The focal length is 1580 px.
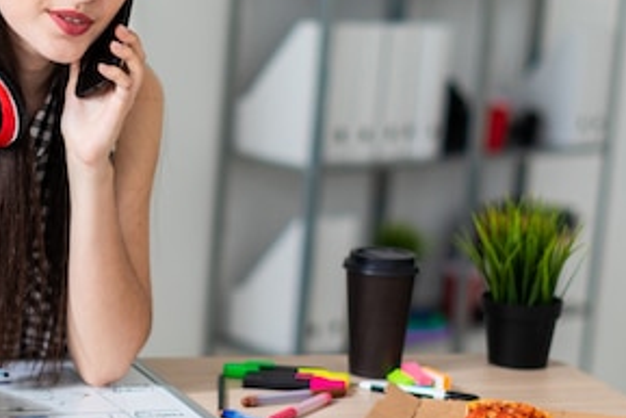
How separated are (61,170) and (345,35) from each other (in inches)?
69.5

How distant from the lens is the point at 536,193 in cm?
460

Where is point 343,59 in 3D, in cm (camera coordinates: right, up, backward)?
(7, 35, -365)

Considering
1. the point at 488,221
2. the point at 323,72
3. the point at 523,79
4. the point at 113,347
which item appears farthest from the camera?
the point at 523,79

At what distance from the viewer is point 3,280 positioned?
6.16ft

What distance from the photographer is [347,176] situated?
4.13m

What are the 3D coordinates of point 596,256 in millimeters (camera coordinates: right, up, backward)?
(767, -129, -4330)

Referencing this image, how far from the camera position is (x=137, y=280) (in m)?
1.95

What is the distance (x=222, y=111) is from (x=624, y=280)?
5.23 ft

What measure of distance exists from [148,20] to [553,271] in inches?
71.3

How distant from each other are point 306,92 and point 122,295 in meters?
1.83

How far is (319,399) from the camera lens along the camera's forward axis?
5.85 ft

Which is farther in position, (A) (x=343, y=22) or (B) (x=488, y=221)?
(A) (x=343, y=22)

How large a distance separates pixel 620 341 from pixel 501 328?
2.93 metres

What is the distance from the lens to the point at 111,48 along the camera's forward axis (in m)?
1.84

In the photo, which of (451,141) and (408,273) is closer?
(408,273)

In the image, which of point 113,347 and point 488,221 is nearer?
point 113,347

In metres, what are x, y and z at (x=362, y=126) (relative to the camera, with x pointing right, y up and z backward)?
(0.12, 0.19, -3.73)

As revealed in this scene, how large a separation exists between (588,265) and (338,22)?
114 cm

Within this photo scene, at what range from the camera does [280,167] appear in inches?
156

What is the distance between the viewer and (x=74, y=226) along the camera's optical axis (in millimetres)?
1880

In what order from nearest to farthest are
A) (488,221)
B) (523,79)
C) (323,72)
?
(488,221) → (323,72) → (523,79)

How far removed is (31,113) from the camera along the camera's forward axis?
1.93 meters
